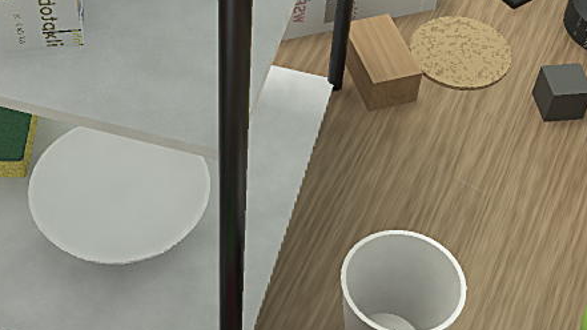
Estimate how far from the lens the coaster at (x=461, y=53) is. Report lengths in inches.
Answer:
34.0
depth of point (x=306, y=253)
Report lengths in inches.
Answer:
28.9
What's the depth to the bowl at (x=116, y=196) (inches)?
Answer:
29.1
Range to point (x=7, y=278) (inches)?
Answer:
27.3
